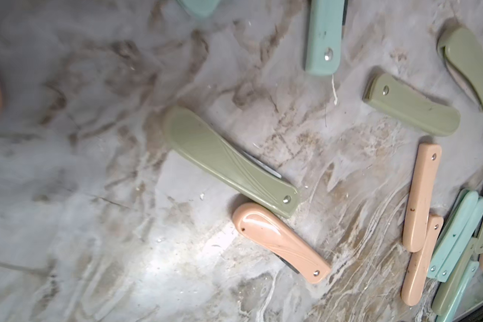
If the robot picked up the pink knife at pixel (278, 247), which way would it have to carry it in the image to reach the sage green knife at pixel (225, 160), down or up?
up
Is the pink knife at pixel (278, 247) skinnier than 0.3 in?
nope
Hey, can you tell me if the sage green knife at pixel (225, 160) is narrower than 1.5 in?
yep
